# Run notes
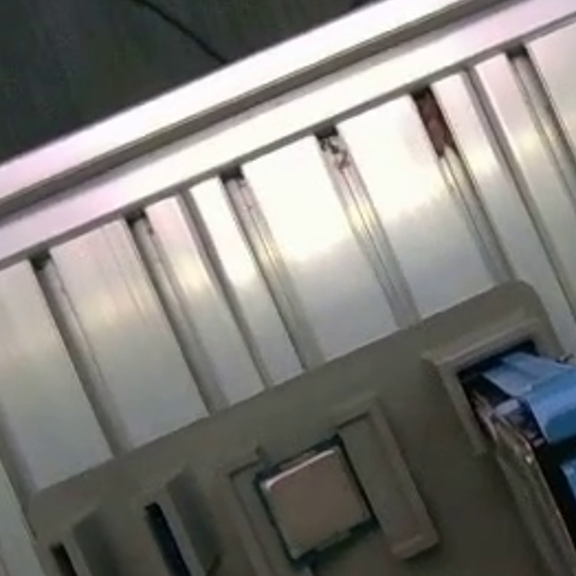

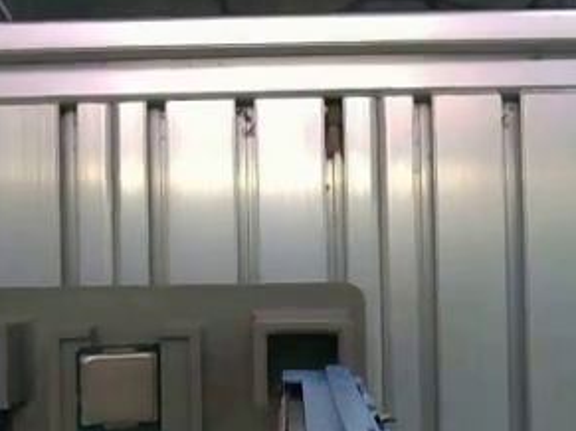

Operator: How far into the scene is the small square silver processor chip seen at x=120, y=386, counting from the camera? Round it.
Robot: Around 33 cm.
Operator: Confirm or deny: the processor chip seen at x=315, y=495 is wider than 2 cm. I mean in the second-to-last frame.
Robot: Yes.
